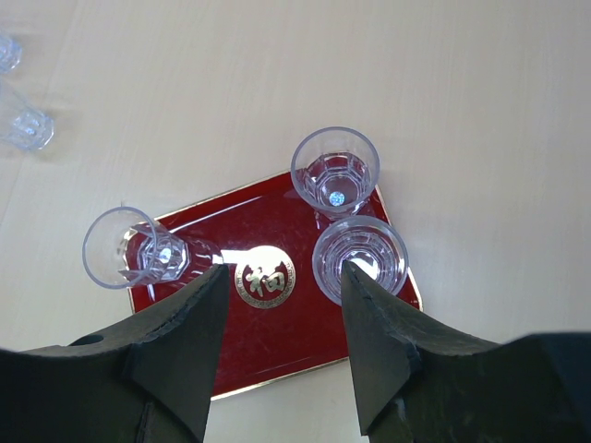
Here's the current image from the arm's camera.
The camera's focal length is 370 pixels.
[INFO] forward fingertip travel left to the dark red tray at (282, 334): 4.7 centimeters
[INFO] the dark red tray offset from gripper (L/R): 0.8 centimeters left
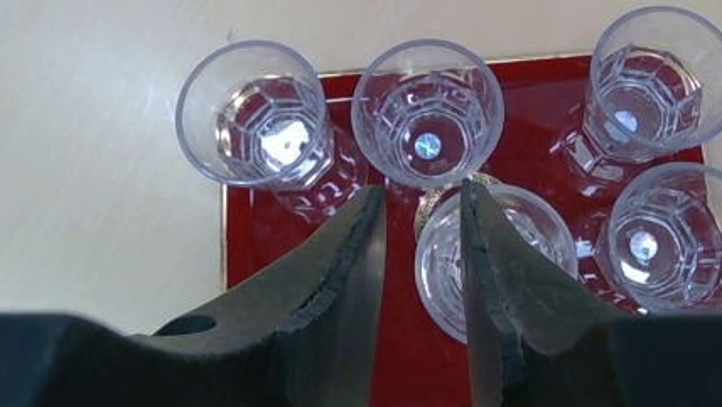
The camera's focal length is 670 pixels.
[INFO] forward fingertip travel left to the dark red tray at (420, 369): 2.9 centimeters
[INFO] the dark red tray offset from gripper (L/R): 0.6 centimeters left
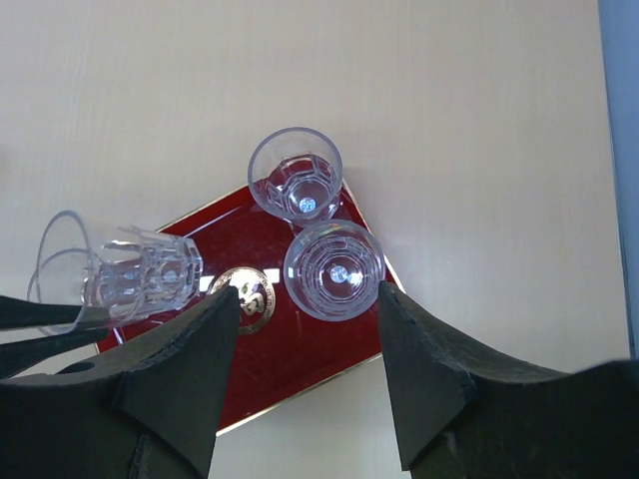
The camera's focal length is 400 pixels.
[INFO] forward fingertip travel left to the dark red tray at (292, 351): 5.2 centimeters
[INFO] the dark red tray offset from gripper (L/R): 1.8 centimeters left
